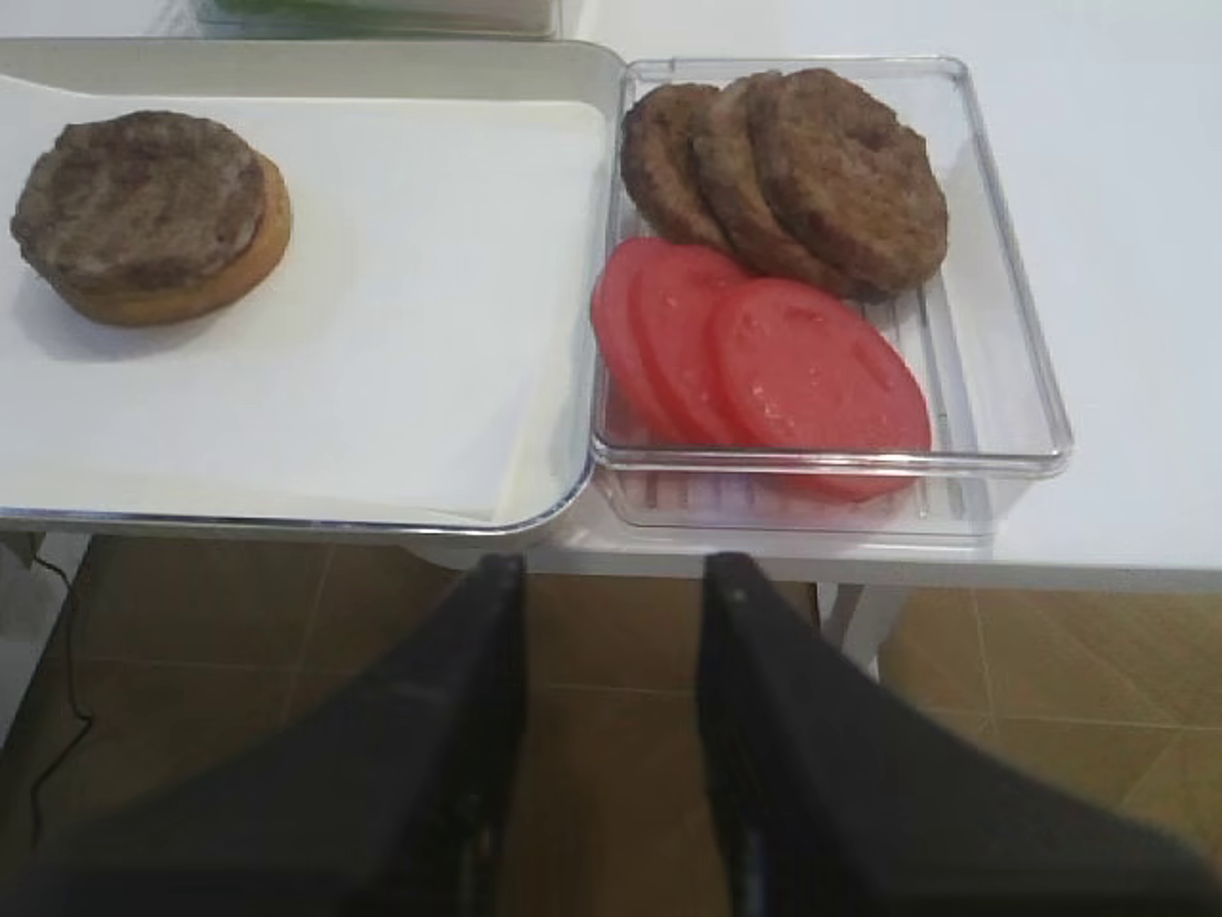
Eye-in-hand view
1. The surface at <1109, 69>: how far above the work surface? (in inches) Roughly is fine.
0 inches.
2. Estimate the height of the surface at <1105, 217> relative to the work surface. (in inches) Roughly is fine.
0 inches.
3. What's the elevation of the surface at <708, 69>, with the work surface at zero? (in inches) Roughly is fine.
2 inches.
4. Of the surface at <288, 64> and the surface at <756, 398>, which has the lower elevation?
The surface at <288, 64>.
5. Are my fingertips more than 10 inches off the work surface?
Nope.
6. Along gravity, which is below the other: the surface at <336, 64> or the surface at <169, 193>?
The surface at <336, 64>.
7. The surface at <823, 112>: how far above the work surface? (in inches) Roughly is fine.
2 inches.
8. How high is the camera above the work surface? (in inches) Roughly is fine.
11 inches.
